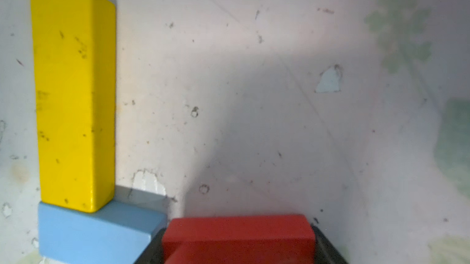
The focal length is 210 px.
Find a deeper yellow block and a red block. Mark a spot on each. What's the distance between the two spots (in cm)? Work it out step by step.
Deeper yellow block: at (73, 17), depth ≈ 8.3 cm
Red block: at (245, 255), depth ≈ 8.1 cm
Difference across the image ≈ 11.1 cm
Depth difference = 8.3 - 8.1 = 0.2 cm
Straight-line distance = sqrt(difference across the image^2 + depth difference^2) = sqrt(11.1^2 + 0.2^2) = 11.1 cm
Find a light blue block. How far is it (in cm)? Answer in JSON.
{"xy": [99, 242], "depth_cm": 9.6}
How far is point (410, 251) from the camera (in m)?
0.089
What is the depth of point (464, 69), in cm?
7.7
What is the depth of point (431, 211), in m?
0.086
